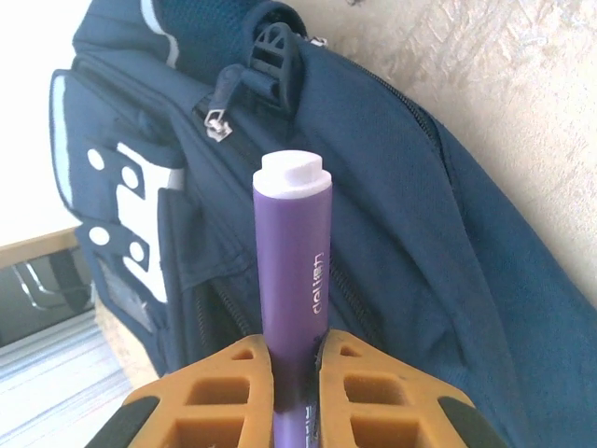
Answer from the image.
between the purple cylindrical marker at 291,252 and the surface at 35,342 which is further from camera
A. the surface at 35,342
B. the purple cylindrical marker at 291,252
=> A
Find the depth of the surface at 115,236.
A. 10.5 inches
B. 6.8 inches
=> A
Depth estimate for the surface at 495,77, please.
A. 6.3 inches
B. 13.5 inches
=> A
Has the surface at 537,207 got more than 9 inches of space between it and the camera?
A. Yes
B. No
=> B
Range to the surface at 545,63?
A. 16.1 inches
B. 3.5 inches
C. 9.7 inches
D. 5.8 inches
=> D
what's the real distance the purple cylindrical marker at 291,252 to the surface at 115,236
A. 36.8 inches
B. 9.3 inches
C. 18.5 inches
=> B
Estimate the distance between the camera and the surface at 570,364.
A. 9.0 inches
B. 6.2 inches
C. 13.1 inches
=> B
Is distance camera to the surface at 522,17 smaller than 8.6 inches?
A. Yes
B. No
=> A
